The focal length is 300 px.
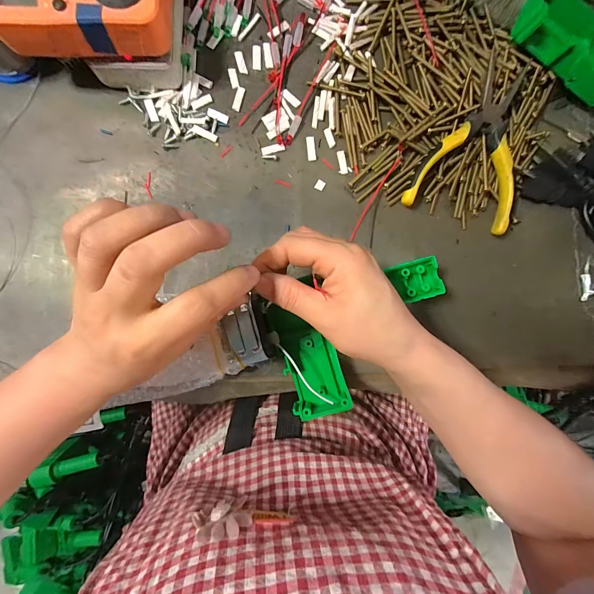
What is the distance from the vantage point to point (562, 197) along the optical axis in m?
0.284

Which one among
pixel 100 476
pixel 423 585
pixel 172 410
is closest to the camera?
pixel 423 585

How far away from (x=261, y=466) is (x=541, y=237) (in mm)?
342

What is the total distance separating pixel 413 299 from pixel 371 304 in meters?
0.093

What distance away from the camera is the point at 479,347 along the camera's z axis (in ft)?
0.943

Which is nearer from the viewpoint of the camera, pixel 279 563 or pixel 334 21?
pixel 279 563

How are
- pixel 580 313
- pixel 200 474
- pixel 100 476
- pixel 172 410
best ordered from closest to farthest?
pixel 200 474, pixel 580 313, pixel 172 410, pixel 100 476

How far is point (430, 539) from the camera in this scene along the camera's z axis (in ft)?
0.607

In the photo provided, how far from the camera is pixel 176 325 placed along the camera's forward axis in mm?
149

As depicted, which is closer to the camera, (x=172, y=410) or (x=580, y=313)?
(x=580, y=313)

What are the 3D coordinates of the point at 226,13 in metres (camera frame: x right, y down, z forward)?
(-0.066, -0.266, 0.281)

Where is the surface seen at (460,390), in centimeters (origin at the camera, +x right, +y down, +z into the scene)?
(10.4, 6.0, 19.1)

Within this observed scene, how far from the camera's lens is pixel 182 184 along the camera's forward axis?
0.278 m

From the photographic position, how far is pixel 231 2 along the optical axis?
0.923 feet

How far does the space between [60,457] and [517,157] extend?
104.4 cm

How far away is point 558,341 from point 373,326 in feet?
0.791

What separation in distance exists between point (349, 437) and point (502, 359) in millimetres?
172

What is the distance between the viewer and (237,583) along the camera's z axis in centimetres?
14.6

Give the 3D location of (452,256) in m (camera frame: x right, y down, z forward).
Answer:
(0.151, -0.039, 0.290)

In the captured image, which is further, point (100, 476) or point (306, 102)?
point (100, 476)

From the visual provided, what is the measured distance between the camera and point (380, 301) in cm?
17.5

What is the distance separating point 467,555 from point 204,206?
1.042 ft

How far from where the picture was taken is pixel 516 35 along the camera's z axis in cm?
27.1
